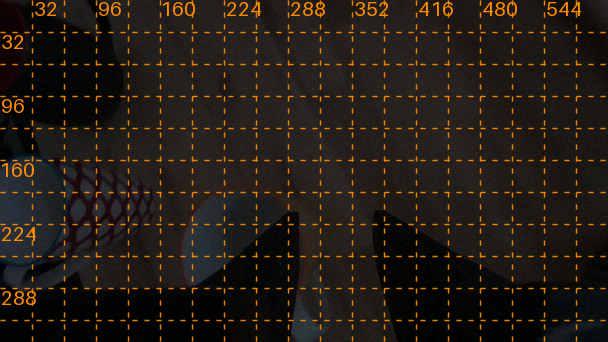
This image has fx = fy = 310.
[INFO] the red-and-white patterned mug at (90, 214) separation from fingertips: 9.0 in.
